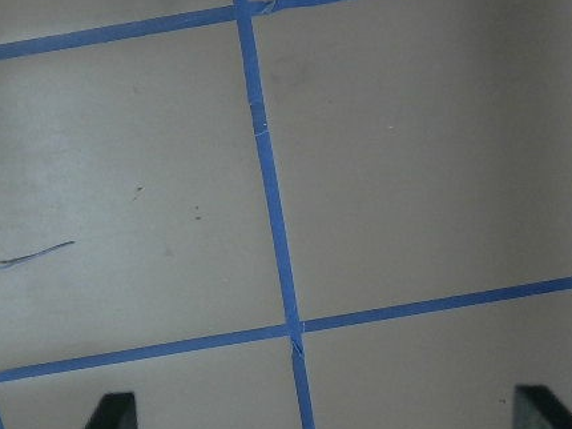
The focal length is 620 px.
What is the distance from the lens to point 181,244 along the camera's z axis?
46.0cm

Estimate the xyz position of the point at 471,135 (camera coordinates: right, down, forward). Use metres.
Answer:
(0.133, -0.057, 0.445)

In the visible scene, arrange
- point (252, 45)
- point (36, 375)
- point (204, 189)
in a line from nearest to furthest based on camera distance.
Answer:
point (252, 45) < point (204, 189) < point (36, 375)

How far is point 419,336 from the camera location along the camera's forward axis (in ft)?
1.623

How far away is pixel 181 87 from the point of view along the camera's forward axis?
0.423 meters

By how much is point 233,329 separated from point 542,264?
0.242 m

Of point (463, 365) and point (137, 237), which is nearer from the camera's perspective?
point (137, 237)

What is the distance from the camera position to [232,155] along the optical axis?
44.0 centimetres

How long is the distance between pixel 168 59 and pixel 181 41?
15 mm

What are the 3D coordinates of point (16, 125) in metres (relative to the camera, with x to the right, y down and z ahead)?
(-0.187, -0.062, 0.425)

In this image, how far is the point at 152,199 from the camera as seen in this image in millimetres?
447

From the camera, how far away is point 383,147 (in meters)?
0.444

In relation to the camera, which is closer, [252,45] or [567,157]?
[252,45]

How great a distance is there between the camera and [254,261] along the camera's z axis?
18.40 inches

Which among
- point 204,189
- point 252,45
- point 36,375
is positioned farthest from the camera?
point 36,375

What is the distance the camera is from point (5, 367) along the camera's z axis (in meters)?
0.484

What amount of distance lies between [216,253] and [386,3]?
0.216m

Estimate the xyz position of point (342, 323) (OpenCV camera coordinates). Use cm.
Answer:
(4.4, 8.4, 48.8)

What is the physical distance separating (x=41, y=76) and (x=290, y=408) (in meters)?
0.317

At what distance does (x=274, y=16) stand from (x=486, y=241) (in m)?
0.229

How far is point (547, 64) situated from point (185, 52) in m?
0.252

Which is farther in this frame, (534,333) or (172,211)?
(534,333)

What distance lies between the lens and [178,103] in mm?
426
